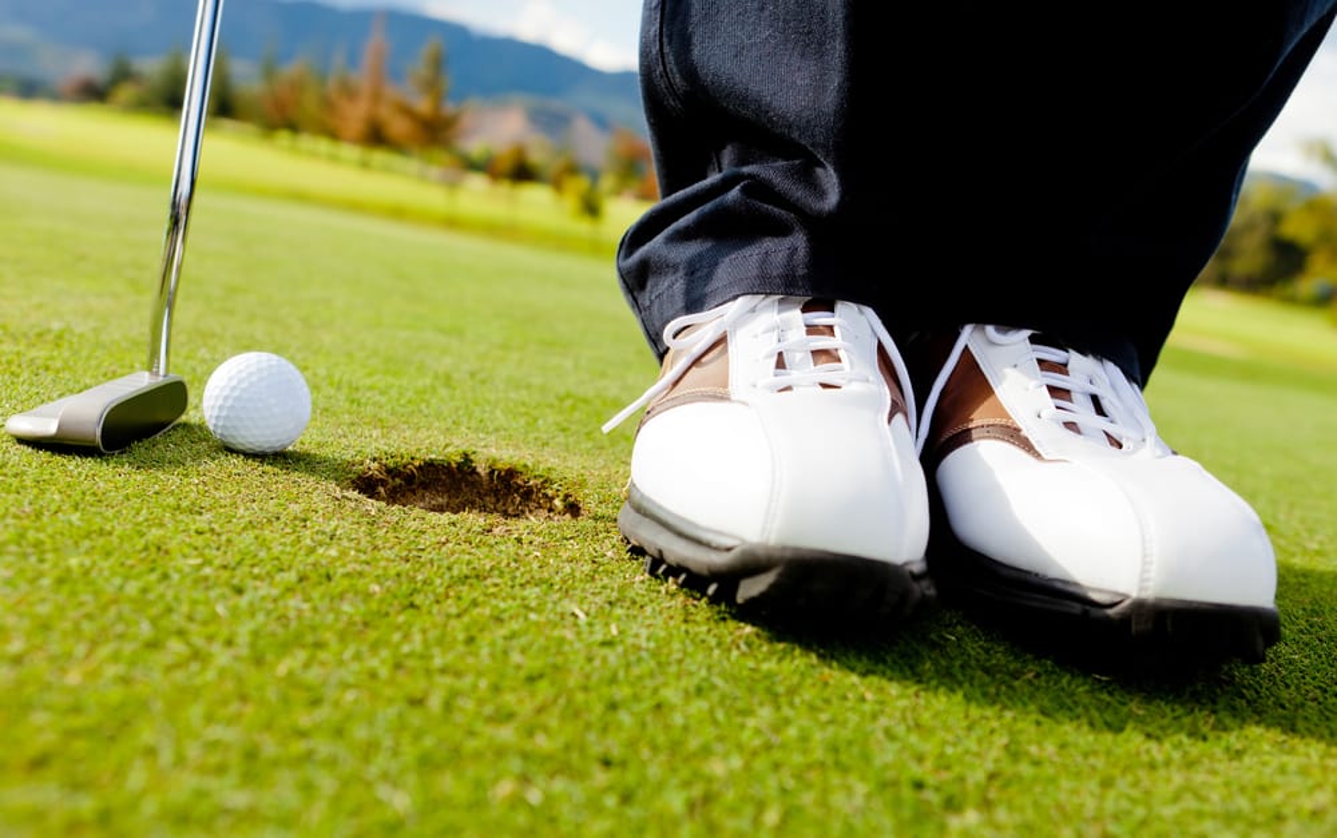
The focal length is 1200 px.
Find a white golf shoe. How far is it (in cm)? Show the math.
Location: (1086, 504)
Endpoints: (933, 384), (1265, 646)
Apparent size = sqrt((1265 - 933)^2 + (646 - 384)^2) = 423 px
Real size ≈ 14.2 cm
Depth = focal length * real size / apparent size = 1200 * 14.2 / 423 = 40.3 cm
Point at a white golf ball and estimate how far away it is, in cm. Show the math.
Location: (257, 402)
Endpoints: (203, 397), (310, 409)
Apparent size = sqrt((310 - 203)^2 + (409 - 397)^2) = 108 px
Real size ≈ 4.2 cm
Depth = focal length * real size / apparent size = 1200 * 4.2 / 108 = 46.7 cm
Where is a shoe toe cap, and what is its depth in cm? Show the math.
Location: (1110, 523)
Endpoints: (939, 485), (1273, 560)
Apparent size = sqrt((1273 - 939)^2 + (560 - 485)^2) = 342 px
Real size ≈ 11.2 cm
Depth = focal length * real size / apparent size = 1200 * 11.2 / 342 = 39.3 cm
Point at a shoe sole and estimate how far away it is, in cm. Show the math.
Location: (1101, 612)
Endpoints: (932, 572), (1266, 650)
Apparent size = sqrt((1266 - 932)^2 + (650 - 572)^2) = 343 px
Real size ≈ 10.8 cm
Depth = focal length * real size / apparent size = 1200 * 10.8 / 343 = 37.8 cm
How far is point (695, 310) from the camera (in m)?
0.475
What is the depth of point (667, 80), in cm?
48.9
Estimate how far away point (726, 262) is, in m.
0.469
